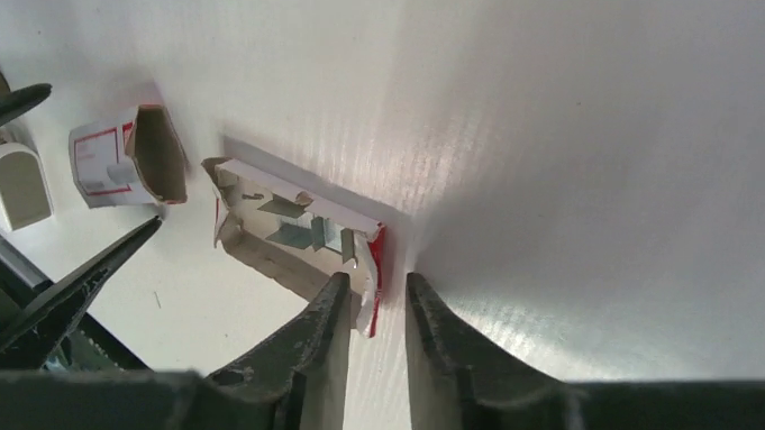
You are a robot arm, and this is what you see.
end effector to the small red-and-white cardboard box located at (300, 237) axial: 2 cm
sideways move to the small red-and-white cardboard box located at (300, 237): left by 3 cm
